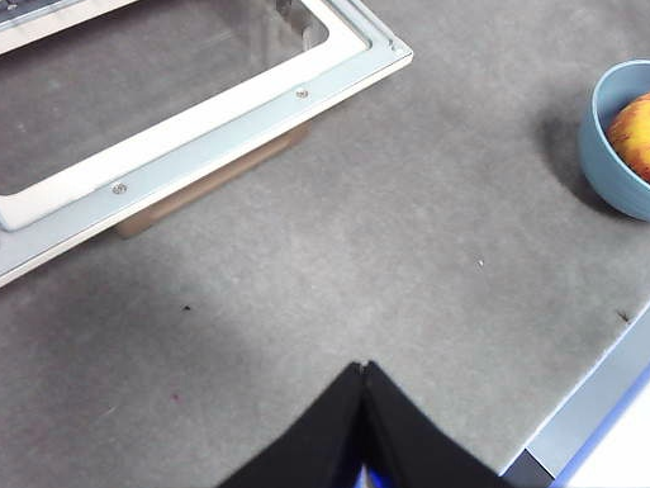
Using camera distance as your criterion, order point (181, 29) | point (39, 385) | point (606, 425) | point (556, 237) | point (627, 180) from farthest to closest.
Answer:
1. point (181, 29)
2. point (556, 237)
3. point (627, 180)
4. point (606, 425)
5. point (39, 385)

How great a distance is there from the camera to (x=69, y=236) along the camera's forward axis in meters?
0.289

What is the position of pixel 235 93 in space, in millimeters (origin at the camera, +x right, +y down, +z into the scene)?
(-53, -89, 350)

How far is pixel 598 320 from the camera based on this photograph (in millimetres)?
361

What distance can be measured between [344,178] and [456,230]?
0.082 metres

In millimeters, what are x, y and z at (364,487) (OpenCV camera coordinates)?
(17, 103, 240)

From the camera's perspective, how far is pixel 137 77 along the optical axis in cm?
39.6

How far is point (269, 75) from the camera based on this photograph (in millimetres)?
360

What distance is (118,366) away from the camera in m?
0.309

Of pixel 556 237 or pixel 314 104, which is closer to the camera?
pixel 314 104

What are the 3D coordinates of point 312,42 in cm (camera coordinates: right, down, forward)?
(-0.9, -14.5, 42.3)

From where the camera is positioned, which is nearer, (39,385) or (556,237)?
(39,385)

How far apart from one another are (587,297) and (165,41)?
0.335 meters

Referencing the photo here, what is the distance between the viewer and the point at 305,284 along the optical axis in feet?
1.132

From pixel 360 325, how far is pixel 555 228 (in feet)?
0.520

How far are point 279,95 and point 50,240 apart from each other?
0.492ft

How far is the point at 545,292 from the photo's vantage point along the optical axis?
36.5cm

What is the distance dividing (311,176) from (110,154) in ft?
0.398

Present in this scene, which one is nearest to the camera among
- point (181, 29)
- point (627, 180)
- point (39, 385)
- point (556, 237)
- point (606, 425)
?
point (39, 385)

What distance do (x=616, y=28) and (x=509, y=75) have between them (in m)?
0.128

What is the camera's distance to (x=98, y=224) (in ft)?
0.970

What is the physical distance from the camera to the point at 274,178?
0.376 meters
